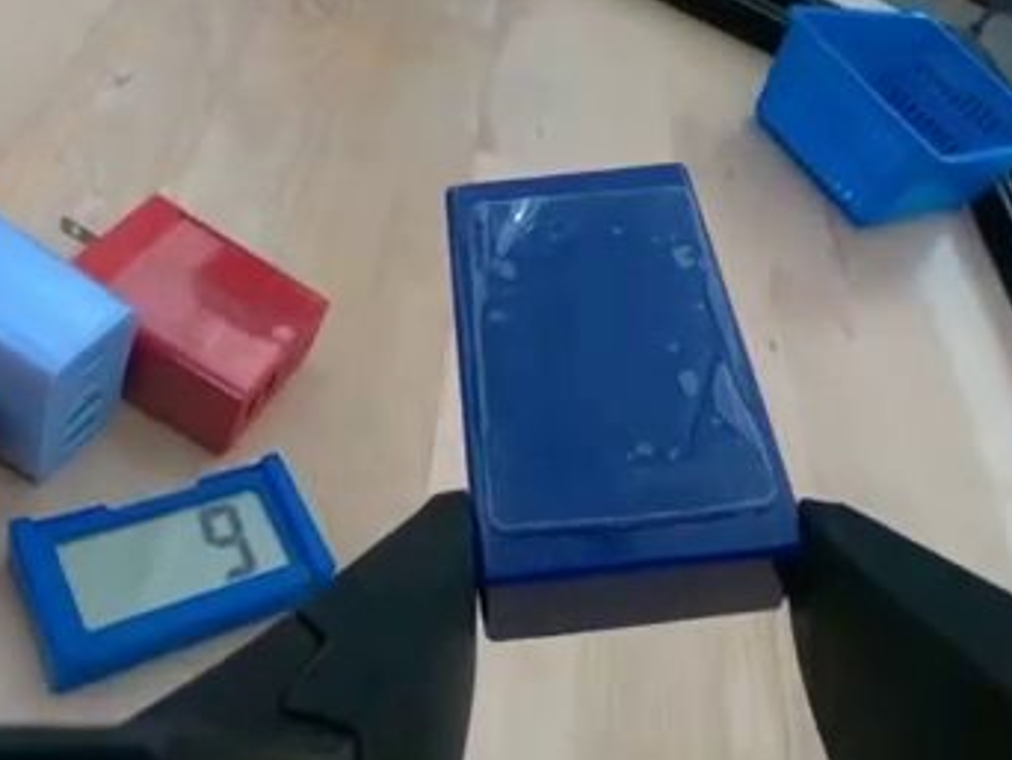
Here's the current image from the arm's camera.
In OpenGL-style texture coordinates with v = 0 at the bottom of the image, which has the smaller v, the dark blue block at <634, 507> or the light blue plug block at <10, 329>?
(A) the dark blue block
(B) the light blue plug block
(A) the dark blue block
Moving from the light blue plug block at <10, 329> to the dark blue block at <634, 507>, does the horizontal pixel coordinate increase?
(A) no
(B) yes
(B) yes
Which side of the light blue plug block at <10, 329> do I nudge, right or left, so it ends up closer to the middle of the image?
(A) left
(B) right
(A) left
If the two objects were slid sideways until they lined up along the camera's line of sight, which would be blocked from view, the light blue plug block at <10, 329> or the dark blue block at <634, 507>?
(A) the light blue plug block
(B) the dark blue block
(A) the light blue plug block
